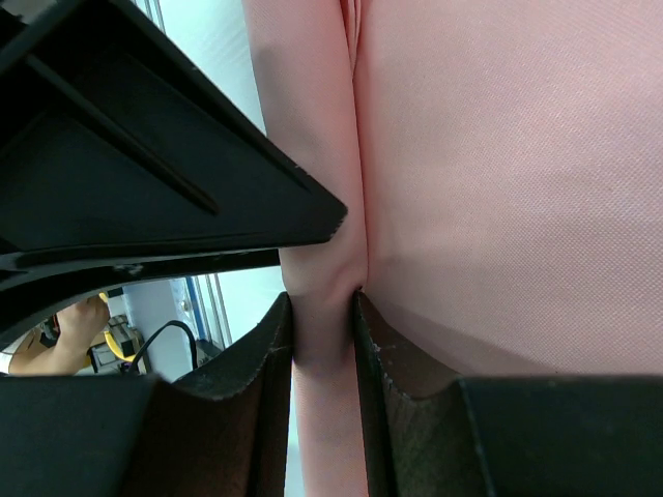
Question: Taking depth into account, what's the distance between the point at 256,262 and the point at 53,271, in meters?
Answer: 0.073m

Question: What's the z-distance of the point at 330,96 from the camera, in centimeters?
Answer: 12.5cm

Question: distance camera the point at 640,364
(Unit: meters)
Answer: 0.080m

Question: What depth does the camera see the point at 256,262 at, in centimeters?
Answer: 15.6cm

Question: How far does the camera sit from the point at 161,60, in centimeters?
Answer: 9.6cm

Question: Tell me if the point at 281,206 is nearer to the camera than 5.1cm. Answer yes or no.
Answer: no

